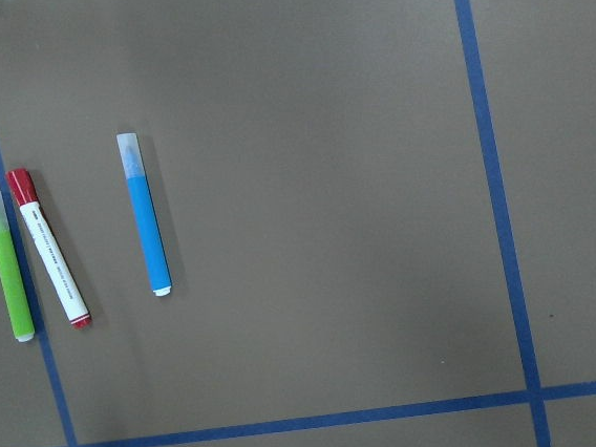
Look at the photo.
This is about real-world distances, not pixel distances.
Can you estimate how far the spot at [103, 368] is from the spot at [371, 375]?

23.3 cm

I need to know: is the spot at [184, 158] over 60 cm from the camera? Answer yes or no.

no

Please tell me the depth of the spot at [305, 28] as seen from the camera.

36.0 cm

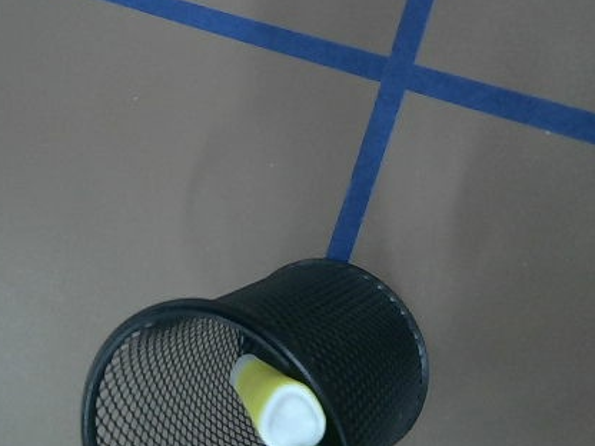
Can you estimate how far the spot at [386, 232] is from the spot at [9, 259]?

21.0 cm

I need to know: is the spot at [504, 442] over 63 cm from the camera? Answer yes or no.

no

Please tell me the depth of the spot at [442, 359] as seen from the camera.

25.7 cm

